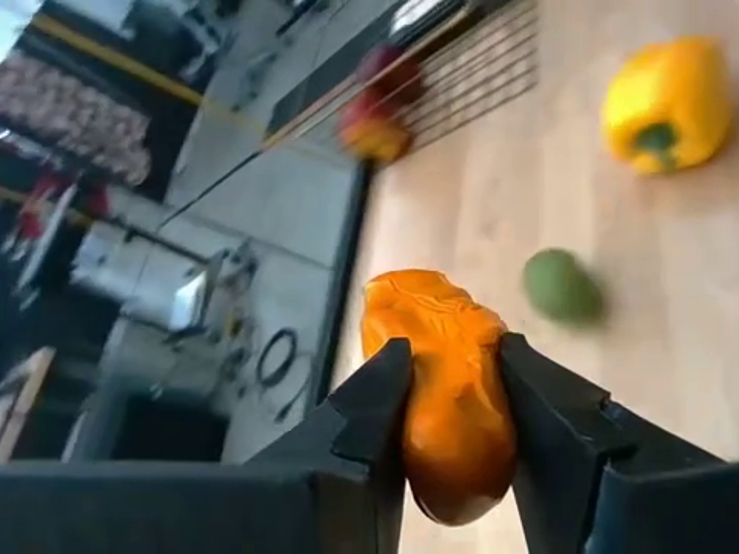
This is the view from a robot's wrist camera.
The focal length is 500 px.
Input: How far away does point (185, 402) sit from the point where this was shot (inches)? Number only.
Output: 98.3
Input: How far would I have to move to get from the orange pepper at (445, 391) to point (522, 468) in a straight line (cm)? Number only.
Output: 1.9
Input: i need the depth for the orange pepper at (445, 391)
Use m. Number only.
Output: 0.087
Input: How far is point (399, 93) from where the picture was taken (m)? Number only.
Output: 0.620
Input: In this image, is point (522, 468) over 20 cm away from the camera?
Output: No.
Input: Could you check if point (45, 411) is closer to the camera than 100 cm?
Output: No.
